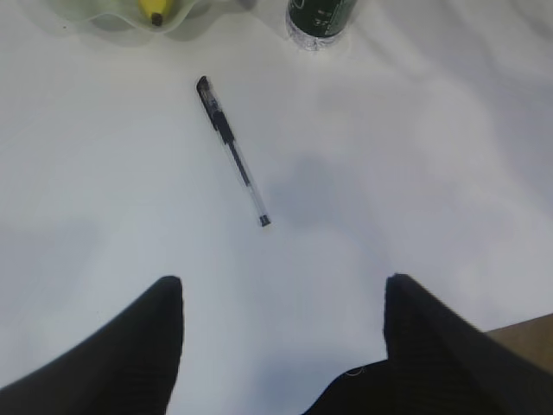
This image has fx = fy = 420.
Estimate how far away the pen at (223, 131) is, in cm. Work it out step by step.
Actual span ≈ 14.9 cm
Edges: (200, 79), (266, 225)
Span in the image = √((266 - 200)² + (225 - 79)²) = 160 px
Depth = focal length · actual span / span in the image = 420 · 14.9 / 160 = 39.1 cm
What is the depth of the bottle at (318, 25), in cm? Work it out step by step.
Actual span ≈ 5.7 cm
Edges: (287, 25), (346, 25)
Span in the image = 346 - 287 = 59 px
Depth = focal length · actual span / span in the image = 420 · 5.7 / 59 = 40.6 cm
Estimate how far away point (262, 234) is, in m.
0.373
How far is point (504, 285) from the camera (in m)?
0.396
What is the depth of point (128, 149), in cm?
37.4
